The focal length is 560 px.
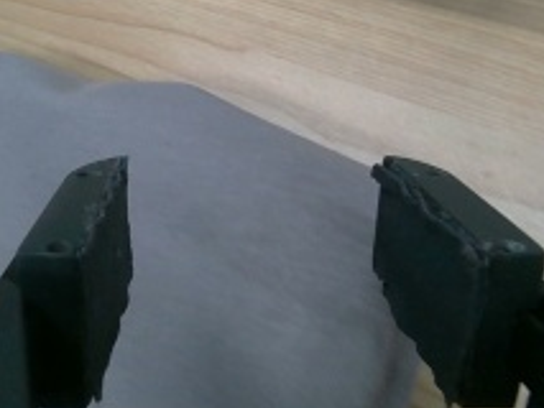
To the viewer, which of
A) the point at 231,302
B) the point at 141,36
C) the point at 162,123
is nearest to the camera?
the point at 231,302

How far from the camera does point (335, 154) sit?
0.163 m

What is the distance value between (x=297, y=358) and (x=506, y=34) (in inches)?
4.37

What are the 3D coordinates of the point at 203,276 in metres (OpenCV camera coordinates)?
(-0.020, 0.020, 0.157)

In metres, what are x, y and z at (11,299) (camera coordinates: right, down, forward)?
(-0.032, 0.012, 0.066)

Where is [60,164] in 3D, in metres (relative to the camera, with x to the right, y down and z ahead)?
(-0.067, -0.012, 0.170)

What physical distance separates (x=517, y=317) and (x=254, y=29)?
0.471 ft

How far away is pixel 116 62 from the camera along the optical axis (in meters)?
0.205

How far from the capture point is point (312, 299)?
142mm

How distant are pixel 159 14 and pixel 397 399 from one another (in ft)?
0.511

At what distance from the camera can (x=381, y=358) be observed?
132mm

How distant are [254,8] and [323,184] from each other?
76mm

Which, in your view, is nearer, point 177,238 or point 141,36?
point 177,238

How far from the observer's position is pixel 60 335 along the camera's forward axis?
0.234 ft

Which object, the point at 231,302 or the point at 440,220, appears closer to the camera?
the point at 440,220

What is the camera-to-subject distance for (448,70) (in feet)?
0.554

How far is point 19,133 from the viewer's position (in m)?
0.174

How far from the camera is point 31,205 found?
6.69 inches

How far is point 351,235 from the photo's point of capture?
148 millimetres

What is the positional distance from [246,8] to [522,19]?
0.088 m

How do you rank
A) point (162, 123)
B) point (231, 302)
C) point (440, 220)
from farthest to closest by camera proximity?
point (162, 123), point (231, 302), point (440, 220)

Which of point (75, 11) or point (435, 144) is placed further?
point (75, 11)

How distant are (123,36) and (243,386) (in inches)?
5.51
